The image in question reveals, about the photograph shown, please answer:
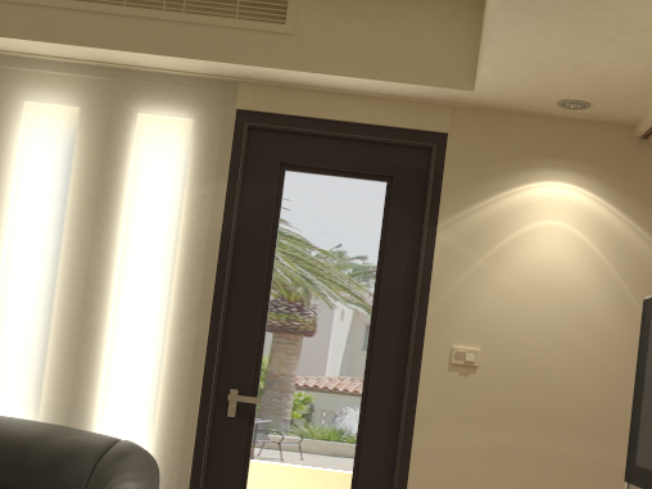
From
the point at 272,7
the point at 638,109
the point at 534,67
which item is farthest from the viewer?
the point at 272,7

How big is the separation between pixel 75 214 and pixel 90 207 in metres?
0.08

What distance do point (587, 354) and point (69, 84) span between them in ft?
9.05

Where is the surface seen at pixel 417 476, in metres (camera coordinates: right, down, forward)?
(0.43, 1.08, 5.24)

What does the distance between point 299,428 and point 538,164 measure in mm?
1680

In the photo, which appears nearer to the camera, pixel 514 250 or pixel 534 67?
pixel 534 67

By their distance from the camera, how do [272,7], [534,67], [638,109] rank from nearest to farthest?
[534,67]
[638,109]
[272,7]

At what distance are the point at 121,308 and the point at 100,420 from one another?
530 mm

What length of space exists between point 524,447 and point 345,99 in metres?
1.84

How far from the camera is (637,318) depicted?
5.27 metres

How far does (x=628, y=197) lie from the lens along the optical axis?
17.5 feet

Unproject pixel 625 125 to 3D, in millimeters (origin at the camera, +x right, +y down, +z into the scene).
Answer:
(1418, -564, 5374)

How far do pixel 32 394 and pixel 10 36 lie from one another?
164 cm

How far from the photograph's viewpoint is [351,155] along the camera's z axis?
5.46 meters

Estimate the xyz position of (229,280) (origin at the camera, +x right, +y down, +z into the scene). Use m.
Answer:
(-0.46, 0.17, 5.39)

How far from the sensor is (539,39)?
168 inches

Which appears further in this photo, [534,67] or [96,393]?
[96,393]

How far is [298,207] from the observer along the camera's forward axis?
547 cm

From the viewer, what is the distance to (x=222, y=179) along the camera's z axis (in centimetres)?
543

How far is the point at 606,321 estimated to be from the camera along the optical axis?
5.28m

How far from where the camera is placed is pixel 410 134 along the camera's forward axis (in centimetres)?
543

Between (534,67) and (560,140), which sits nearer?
(534,67)

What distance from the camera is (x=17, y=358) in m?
5.38
